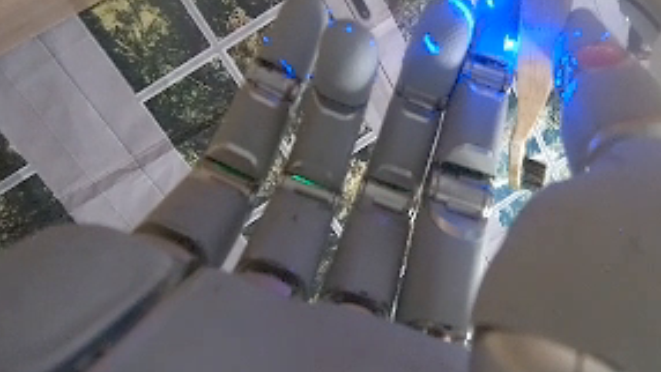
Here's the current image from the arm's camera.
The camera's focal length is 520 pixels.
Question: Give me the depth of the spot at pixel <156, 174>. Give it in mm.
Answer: Close to 743 mm.

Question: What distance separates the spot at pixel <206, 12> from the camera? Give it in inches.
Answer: 27 in, roughly.

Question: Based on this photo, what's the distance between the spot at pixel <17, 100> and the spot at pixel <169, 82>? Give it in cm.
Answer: ~17 cm

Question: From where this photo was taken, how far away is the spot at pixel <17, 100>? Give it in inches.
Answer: 28 in from the camera.

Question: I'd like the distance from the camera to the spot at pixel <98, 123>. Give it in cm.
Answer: Maybe 72 cm.

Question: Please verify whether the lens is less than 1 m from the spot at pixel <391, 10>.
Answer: yep

